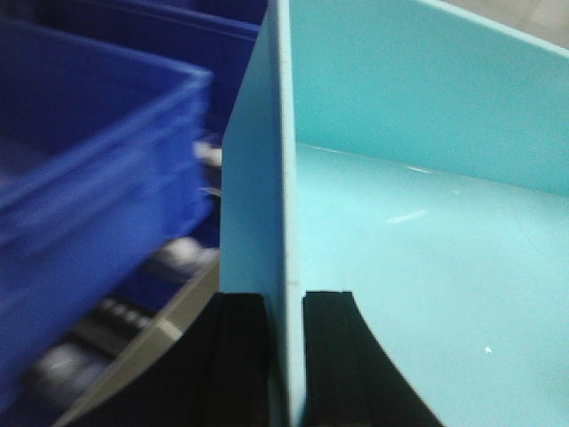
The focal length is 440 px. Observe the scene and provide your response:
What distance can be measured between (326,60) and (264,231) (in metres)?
0.122

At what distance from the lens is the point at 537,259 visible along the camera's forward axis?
266 mm

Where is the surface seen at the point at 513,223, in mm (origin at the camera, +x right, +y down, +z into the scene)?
(149, 18, 275)

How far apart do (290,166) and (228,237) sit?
8.4cm

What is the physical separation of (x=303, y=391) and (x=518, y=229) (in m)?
0.243

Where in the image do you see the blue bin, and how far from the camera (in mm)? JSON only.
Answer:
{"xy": [418, 223], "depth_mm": 252}

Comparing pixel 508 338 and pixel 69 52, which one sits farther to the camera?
pixel 69 52

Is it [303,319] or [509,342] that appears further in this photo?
[509,342]

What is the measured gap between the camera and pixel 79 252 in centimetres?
34.9

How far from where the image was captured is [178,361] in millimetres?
79

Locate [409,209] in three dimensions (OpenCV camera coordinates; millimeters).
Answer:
(79, 9, 255)

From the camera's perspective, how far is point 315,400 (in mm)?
71

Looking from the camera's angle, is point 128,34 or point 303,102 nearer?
point 303,102

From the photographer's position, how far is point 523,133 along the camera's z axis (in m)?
0.265

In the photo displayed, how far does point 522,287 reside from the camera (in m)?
0.253

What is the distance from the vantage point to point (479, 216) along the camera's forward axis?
0.269 m

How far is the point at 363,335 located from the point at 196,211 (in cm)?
42.7

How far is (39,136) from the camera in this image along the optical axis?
22.55 inches
